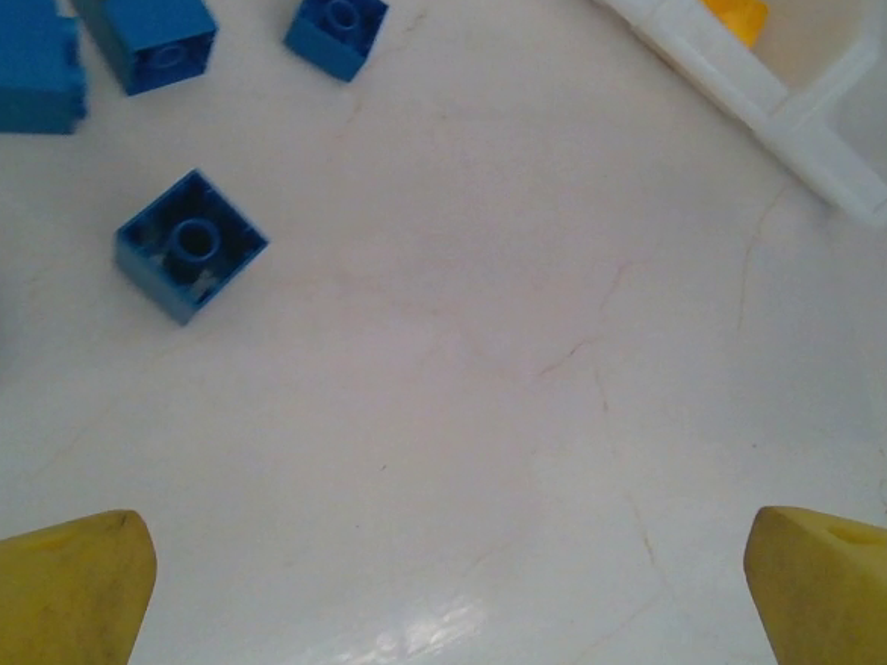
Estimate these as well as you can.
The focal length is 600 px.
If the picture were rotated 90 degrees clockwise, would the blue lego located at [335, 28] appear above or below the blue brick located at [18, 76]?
Below.

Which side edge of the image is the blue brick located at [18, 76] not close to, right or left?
Right.

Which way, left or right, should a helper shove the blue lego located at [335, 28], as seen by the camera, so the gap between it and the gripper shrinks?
Right.

